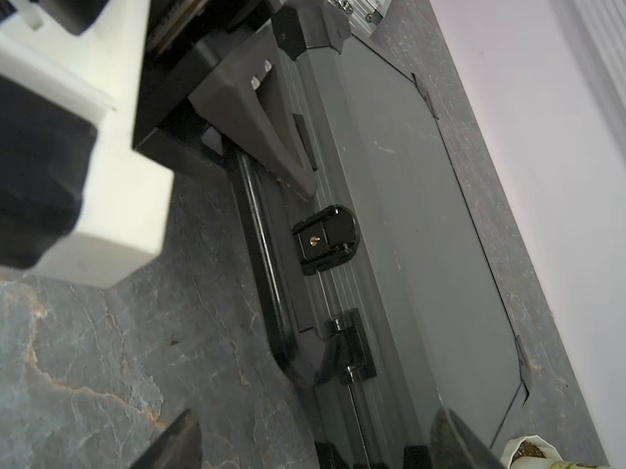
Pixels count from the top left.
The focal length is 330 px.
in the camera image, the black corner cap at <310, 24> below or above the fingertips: above
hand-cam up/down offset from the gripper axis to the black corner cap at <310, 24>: 10.9 cm up
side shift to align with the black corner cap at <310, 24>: 0.4 cm to the left
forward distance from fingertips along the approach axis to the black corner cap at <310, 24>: 16.2 cm
